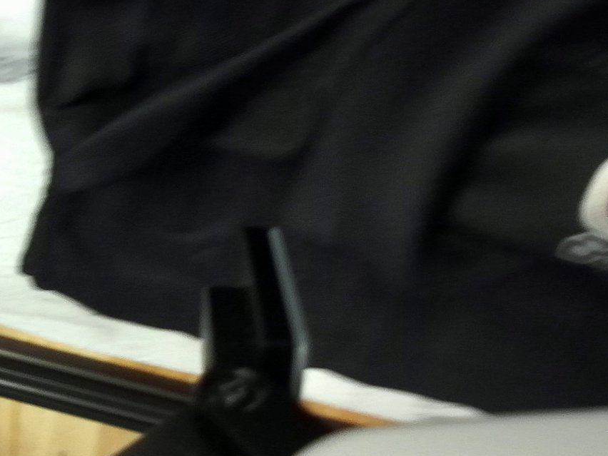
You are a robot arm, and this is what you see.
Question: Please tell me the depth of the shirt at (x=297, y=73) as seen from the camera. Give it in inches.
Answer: about 8.8 in

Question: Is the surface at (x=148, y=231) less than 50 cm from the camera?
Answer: yep

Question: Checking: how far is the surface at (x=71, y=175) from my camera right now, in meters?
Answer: about 0.247 m

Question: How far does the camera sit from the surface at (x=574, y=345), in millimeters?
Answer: about 289 mm

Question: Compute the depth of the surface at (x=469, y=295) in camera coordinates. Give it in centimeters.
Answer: about 27.4 cm

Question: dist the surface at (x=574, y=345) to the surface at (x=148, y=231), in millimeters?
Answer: about 157 mm

